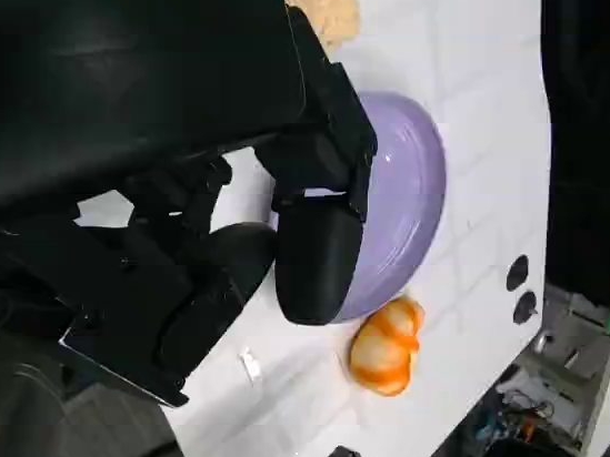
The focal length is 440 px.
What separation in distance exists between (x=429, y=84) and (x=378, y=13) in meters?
0.090

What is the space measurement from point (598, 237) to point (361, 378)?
0.678 meters

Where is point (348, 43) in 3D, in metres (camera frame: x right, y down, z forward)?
(0.033, -0.141, 0.331)

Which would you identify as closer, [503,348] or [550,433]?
[503,348]

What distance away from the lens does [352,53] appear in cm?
33.6

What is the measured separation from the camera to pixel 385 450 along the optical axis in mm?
552

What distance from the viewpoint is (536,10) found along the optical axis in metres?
0.468

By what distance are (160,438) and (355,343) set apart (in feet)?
2.547

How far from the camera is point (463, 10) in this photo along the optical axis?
39.7 centimetres

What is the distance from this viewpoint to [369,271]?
419 mm

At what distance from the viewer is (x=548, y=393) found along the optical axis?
1959mm

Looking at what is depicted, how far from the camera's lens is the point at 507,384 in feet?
6.601

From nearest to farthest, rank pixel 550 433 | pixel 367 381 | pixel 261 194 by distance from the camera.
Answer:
pixel 261 194 → pixel 367 381 → pixel 550 433

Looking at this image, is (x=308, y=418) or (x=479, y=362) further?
(x=479, y=362)

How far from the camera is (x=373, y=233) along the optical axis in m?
0.408

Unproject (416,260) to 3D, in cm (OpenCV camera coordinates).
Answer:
(11.1, 3.2, 43.7)

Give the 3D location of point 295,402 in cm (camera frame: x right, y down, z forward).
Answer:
(-1.0, 16.7, 41.7)

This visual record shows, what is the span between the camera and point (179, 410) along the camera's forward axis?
337 mm

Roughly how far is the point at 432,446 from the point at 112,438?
678 mm

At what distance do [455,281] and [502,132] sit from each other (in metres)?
0.185

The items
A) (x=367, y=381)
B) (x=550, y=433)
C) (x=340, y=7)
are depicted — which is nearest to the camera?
(x=340, y=7)

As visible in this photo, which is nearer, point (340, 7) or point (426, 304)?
point (340, 7)

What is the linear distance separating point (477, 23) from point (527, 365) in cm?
108.9
